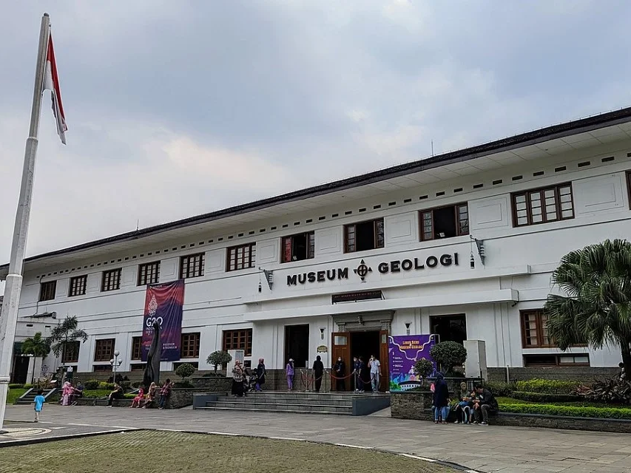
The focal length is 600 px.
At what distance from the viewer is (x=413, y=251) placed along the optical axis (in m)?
20.6

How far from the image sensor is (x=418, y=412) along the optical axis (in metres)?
15.4

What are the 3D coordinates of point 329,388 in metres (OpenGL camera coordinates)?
(0.50, -5.42, -21.24)

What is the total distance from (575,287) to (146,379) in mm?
16142

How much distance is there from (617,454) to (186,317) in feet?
68.9

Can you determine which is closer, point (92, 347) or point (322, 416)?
point (322, 416)

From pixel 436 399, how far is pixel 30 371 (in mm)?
26591

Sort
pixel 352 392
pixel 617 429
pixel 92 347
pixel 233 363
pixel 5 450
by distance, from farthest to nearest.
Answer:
pixel 92 347 > pixel 233 363 > pixel 352 392 > pixel 617 429 > pixel 5 450

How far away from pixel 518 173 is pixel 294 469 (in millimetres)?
13742

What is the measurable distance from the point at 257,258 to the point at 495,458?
17.4 metres

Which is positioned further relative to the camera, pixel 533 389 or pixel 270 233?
pixel 270 233

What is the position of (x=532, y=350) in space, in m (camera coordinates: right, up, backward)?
(6.29, -3.31, -17.30)

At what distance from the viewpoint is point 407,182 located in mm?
20398

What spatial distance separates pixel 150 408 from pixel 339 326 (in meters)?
7.33

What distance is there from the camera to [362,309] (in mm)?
20927

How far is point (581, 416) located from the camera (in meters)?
12.8

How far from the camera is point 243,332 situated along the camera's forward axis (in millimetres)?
25215

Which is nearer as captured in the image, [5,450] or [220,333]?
[5,450]

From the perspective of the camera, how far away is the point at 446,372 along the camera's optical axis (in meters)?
16.5

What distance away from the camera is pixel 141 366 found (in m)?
28.3

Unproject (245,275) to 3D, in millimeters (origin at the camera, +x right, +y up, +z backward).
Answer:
(-2995, -1672, -25575)

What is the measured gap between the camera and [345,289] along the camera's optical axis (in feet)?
71.8

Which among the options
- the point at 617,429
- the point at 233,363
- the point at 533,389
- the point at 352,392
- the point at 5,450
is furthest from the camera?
the point at 233,363
